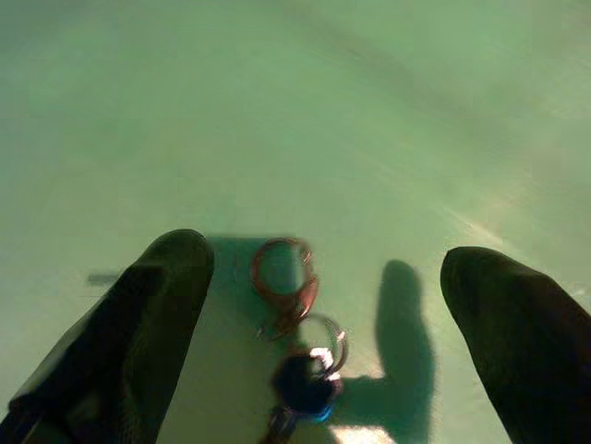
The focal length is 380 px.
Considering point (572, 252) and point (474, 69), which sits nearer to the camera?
point (572, 252)

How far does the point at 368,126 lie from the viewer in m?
0.15

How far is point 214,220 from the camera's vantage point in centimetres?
13.4

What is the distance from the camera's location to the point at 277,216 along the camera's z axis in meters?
0.14

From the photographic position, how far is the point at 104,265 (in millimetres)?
126

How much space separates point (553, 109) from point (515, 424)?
0.496ft

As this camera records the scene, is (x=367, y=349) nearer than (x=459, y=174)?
Yes

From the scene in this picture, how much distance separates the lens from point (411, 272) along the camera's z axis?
5.18 inches

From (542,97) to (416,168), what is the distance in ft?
0.26

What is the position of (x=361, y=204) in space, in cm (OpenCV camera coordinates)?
(2.3, -0.9, 14.1)

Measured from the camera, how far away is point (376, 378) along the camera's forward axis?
11.7 cm

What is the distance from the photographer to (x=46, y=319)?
0.390ft

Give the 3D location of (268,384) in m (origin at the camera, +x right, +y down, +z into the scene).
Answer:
(-0.010, 0.047, 0.112)

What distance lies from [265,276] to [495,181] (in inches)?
3.97

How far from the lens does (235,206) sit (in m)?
0.14

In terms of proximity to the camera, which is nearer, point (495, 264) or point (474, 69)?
point (495, 264)

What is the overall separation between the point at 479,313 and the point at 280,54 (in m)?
0.14

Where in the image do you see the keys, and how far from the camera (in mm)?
[305, 387], 113 mm
